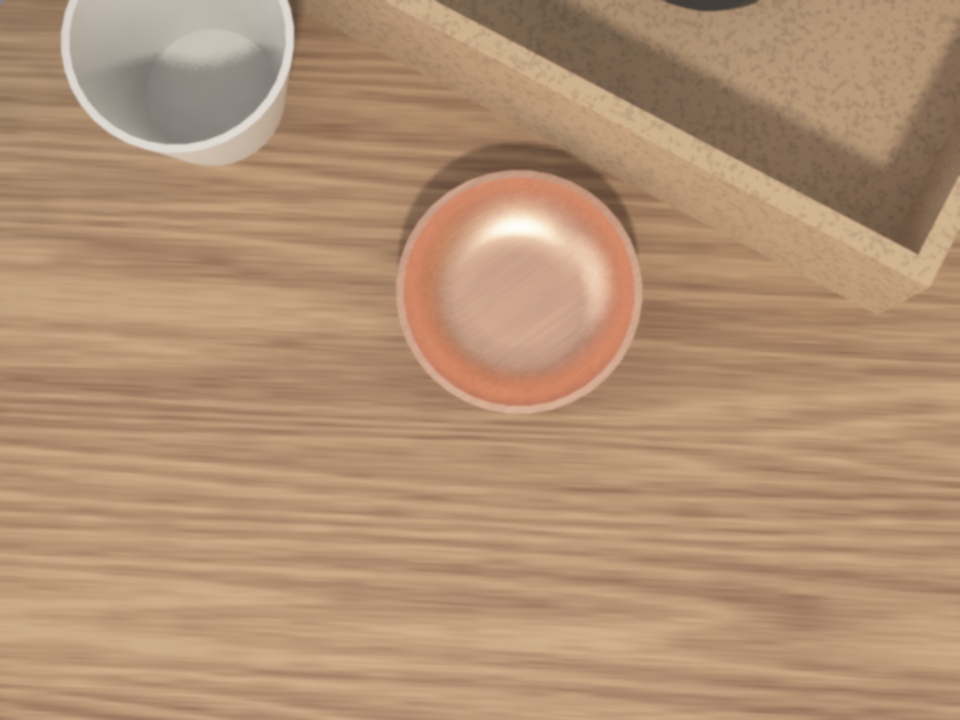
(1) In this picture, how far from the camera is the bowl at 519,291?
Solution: About 0.637 m.
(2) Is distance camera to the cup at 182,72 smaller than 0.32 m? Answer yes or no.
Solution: No.
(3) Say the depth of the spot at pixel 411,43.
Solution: About 0.614 m.
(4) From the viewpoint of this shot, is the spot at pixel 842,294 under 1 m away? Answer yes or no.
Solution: Yes.
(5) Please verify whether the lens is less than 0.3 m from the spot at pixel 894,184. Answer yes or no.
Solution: No.
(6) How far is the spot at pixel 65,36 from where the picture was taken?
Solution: About 0.574 m.
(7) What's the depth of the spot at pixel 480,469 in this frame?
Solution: About 0.633 m.
